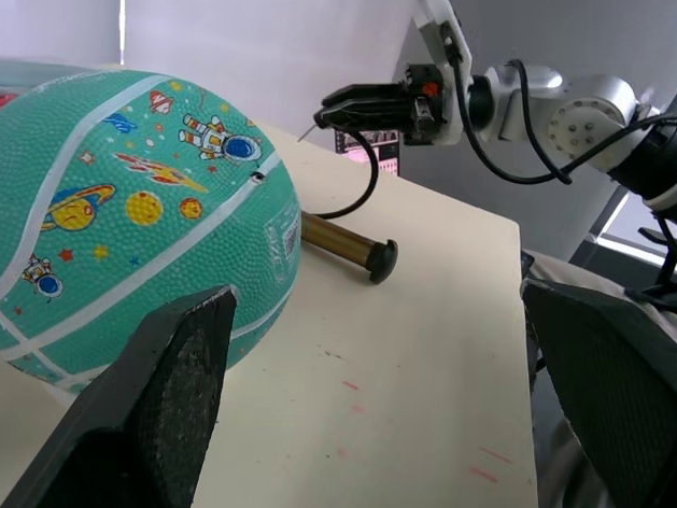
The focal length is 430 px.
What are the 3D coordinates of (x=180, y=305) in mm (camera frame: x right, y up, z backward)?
(-30, -10, -80)

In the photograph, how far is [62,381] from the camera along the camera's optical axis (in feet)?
0.50

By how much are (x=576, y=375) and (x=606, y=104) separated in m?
0.34

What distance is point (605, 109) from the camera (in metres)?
0.34

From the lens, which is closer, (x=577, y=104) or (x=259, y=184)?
(x=259, y=184)

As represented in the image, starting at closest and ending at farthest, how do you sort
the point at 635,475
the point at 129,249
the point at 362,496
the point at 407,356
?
the point at 635,475
the point at 129,249
the point at 362,496
the point at 407,356

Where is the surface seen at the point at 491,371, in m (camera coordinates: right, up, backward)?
(0.124, -0.096, -0.343)

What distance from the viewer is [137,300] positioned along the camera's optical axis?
0.471 feet

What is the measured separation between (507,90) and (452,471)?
1.018 ft

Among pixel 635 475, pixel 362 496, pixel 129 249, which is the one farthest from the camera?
pixel 362 496

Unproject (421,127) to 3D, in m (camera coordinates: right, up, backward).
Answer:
(0.074, 0.112, -0.377)

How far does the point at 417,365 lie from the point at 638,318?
0.27 meters

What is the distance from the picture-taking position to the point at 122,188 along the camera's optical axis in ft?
0.48

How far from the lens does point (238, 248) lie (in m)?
0.16

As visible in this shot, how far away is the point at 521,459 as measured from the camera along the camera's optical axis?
0.28m

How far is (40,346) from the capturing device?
5.66 inches

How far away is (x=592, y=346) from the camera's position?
0.247ft

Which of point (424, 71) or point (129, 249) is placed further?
point (424, 71)

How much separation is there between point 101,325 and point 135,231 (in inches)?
1.32

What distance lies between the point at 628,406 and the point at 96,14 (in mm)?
1064

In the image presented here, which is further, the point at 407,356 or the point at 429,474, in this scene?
the point at 407,356

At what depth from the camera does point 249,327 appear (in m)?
0.18

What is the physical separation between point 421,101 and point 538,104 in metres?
0.10
